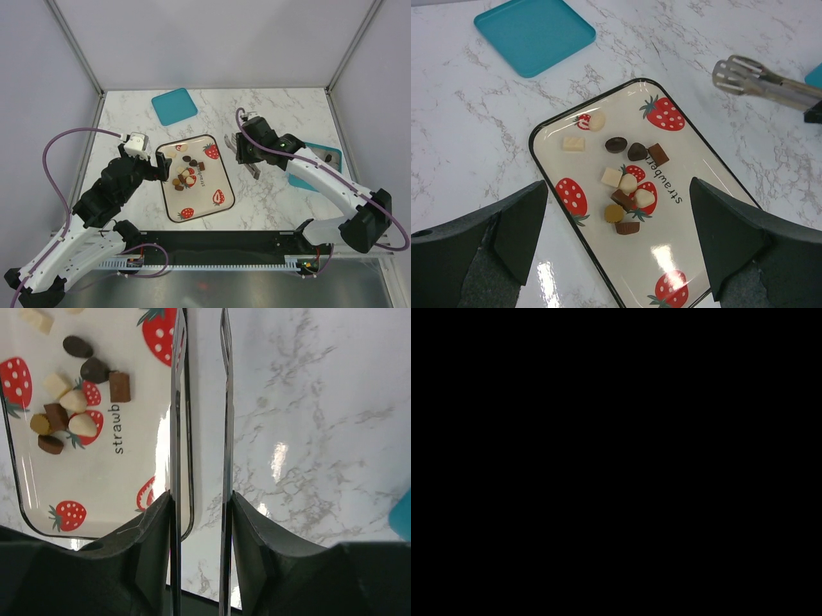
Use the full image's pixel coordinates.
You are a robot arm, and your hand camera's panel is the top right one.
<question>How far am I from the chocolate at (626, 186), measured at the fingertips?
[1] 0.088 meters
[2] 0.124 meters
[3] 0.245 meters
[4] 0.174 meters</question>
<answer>[3] 0.245 meters</answer>
